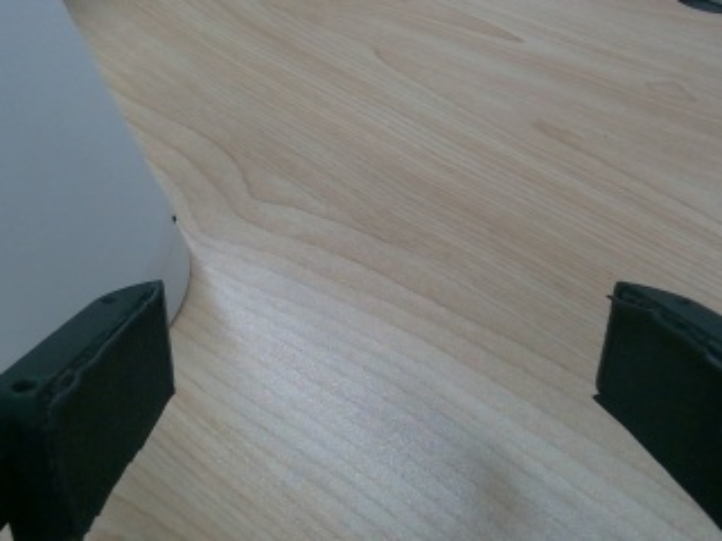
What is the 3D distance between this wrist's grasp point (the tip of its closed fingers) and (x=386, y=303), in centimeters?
5.8

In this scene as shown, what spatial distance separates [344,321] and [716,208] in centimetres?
14.9

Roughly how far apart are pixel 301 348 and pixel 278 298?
21mm

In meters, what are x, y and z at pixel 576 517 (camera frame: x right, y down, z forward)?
(0.058, 0.066, 0.133)

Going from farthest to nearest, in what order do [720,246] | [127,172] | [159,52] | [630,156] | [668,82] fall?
[159,52] → [668,82] → [630,156] → [720,246] → [127,172]

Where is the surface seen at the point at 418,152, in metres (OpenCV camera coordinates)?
(0.024, -0.050, 0.210)

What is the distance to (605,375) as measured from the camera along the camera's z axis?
0.311ft

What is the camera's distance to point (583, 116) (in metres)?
0.22

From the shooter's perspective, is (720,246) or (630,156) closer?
(720,246)

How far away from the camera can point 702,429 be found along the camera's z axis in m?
0.07

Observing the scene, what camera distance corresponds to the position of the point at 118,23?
0.893 ft

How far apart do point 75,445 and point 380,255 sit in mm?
131

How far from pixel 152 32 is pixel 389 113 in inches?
5.85

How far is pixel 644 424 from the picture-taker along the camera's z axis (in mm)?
86

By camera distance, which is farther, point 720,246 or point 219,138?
point 219,138

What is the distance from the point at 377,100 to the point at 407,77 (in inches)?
0.86

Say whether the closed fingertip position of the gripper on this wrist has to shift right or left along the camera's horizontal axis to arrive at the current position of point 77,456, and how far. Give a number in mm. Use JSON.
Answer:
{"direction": "left", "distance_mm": 41}

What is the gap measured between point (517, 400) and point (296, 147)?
0.14m

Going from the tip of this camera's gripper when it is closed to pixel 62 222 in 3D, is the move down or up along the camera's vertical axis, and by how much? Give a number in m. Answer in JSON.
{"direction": "up", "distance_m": 0.018}

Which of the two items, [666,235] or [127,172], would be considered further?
[666,235]

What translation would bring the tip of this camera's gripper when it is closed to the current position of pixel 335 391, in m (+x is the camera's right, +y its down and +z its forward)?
(-0.013, 0.031, 0.041)

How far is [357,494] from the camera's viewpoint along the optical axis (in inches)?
5.39

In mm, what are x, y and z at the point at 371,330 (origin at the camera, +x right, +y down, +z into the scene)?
(3, 20, 164)

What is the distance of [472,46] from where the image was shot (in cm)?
25.1

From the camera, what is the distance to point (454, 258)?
180mm

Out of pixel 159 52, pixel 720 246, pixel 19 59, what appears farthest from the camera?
pixel 159 52

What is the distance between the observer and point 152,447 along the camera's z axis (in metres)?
0.14
